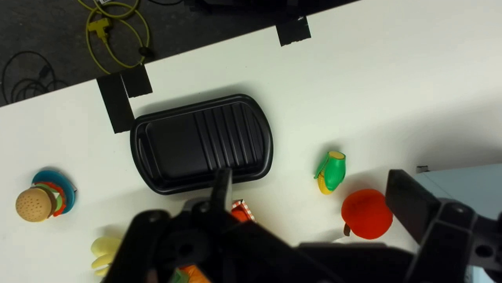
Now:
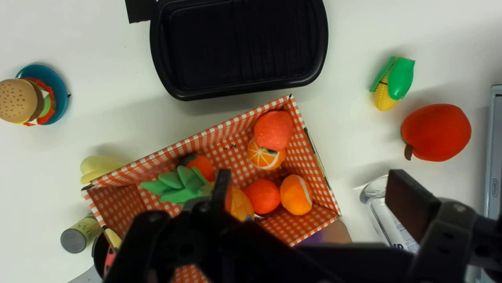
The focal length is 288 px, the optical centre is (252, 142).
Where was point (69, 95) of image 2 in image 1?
[75, 190]
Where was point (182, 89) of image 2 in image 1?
[160, 186]
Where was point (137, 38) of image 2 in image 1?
[122, 145]
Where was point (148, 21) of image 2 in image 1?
[128, 131]
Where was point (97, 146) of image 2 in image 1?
[103, 226]
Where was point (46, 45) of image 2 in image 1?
[52, 154]
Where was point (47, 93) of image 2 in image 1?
[58, 194]
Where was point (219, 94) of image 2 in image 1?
[191, 189]
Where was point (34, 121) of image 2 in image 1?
[51, 216]
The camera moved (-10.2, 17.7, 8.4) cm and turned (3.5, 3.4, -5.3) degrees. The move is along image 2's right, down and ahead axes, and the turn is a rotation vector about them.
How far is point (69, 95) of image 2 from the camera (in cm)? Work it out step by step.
Match in image 1: (75, 190)
Lens distortion: small
Corrected for the turn = (75, 190) rotated by (-3.5, -3.4, 5.3) degrees = (44, 192)
Shift in y = 192 - 95 = 97 px
Pixels from centre = 192 - 142 = 50 px
Depth = (focal length × move down - pixels from centre × move ahead) / shift = (288 × 17.7 - 50 × 8.4) / 97 = (5097.6 - 420) / 97 = 4677.6 / 97 = 48.2 cm
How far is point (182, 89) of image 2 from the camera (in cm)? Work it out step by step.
Match in image 1: (160, 186)
Lens distortion: small
Corrected for the turn = (160, 186) rotated by (-3.5, -3.4, 5.3) degrees = (135, 196)
Shift in y = 196 - 89 = 107 px
Pixels from centre = 196 - 142 = 54 px
Depth = (focal length × move down - pixels from centre × move ahead) / shift = (288 × 17.7 - 54 × 8.4) / 107 = (5097.6 - 453.6) / 107 = 4644 / 107 = 43.4 cm
